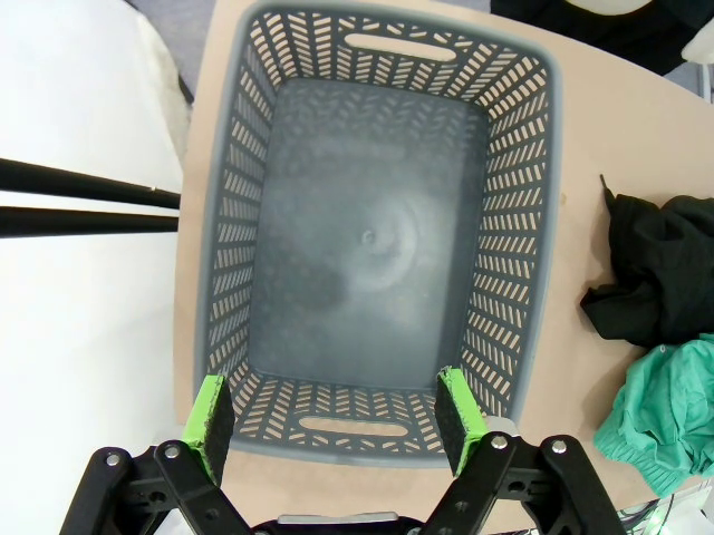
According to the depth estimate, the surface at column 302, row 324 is 14.6 in from the camera.
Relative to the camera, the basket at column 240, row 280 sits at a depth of 12.6 in.
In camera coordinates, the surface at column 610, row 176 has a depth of 14.8 in.
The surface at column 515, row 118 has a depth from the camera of 11.9 in.
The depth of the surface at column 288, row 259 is 14.3 in.
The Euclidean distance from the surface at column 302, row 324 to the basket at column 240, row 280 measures 3.1 in.
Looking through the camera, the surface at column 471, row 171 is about 14.3 in away.
